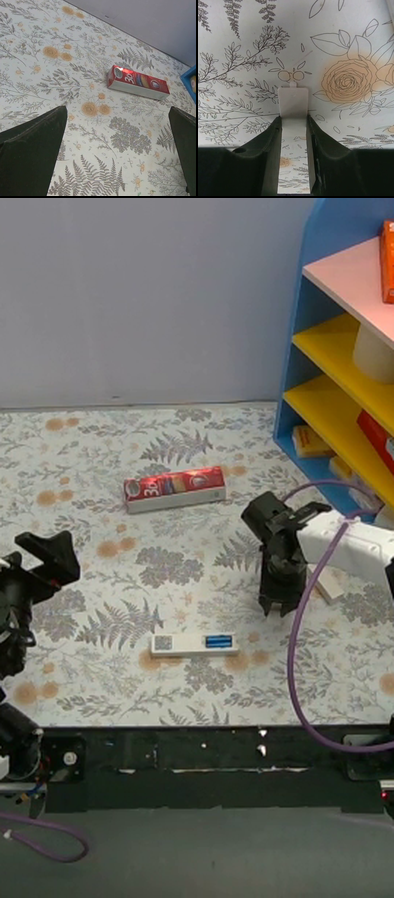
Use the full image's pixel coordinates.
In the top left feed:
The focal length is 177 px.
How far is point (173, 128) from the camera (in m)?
0.141
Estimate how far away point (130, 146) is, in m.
0.432
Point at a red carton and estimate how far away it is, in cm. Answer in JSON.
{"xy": [137, 83], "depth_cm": 50.7}
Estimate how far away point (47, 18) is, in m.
0.515
